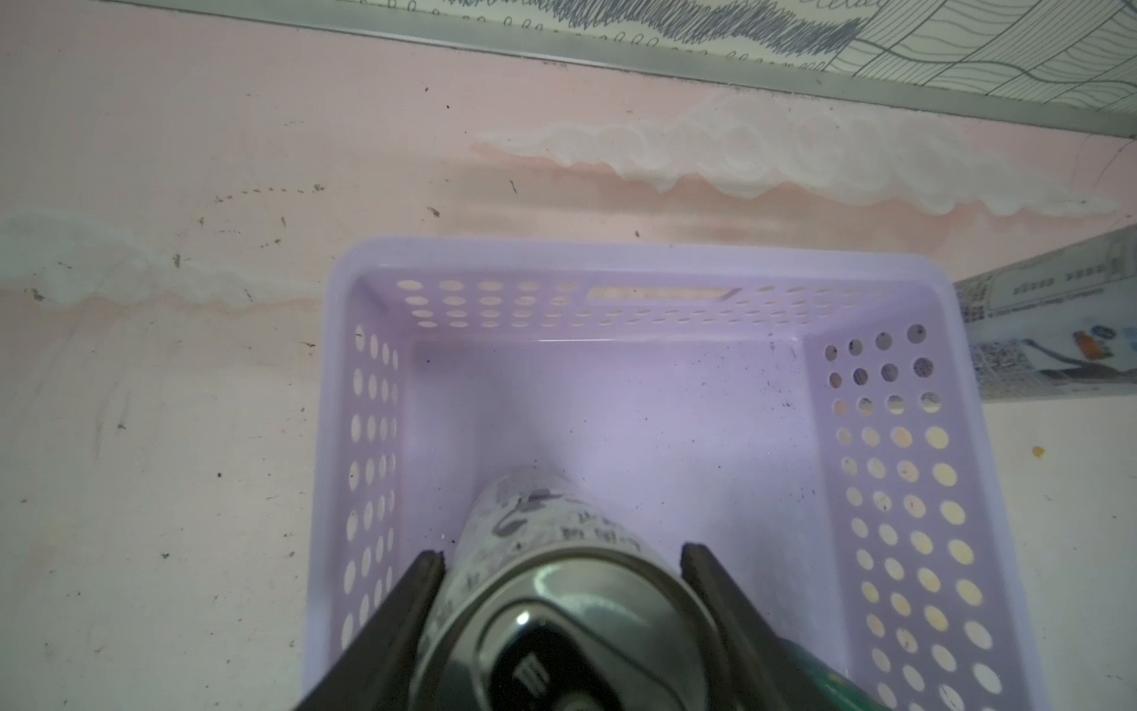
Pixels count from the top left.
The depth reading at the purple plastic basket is nine inches.
